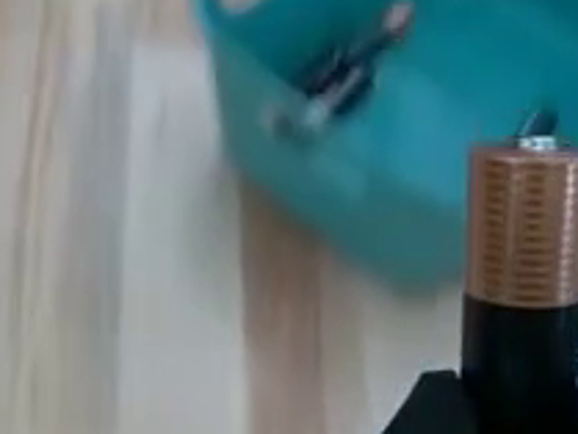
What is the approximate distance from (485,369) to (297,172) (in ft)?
0.760

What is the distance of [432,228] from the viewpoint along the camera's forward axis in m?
0.303

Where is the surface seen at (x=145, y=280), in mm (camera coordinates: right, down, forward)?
(-52, 24, 342)

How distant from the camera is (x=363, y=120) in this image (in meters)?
0.390

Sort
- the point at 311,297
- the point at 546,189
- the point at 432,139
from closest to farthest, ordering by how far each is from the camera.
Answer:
the point at 546,189 < the point at 311,297 < the point at 432,139

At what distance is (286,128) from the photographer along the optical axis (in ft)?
1.032

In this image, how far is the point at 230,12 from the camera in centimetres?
32.9

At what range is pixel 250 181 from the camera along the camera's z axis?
0.373m

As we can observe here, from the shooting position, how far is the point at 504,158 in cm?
10.2

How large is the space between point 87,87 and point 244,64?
0.364 ft

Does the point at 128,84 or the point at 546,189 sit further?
the point at 128,84

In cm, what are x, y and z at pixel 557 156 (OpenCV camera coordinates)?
(3.1, -0.7, 10.1)

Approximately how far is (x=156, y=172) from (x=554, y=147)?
0.916 feet

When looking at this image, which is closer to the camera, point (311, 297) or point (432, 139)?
point (311, 297)

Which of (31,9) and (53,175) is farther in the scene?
(31,9)

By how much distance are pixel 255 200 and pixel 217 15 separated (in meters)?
0.080

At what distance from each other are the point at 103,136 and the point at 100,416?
121 mm

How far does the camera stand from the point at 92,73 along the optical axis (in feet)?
1.301

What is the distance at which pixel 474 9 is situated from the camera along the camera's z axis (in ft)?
1.449

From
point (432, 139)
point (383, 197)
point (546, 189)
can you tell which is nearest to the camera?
point (546, 189)

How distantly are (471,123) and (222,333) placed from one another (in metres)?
0.153

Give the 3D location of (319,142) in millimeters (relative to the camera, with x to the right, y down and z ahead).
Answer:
(11, -25, 302)

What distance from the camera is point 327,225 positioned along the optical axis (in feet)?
1.129
